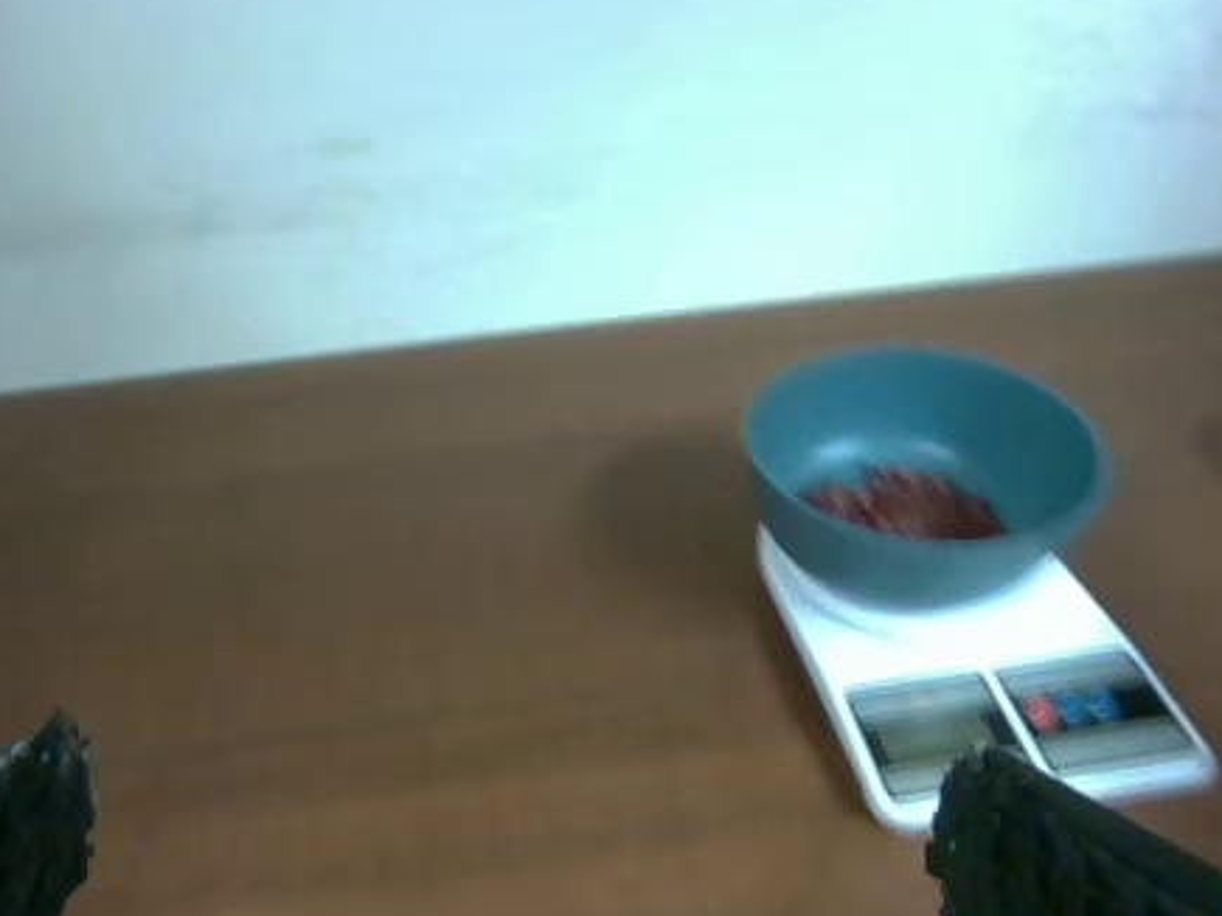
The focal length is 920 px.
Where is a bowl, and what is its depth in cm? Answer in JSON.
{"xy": [925, 408], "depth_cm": 51.8}
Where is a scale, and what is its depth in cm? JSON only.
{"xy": [1012, 672], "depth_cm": 43.2}
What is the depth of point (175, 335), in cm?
73.9
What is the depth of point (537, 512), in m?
0.58
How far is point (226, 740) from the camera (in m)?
0.46
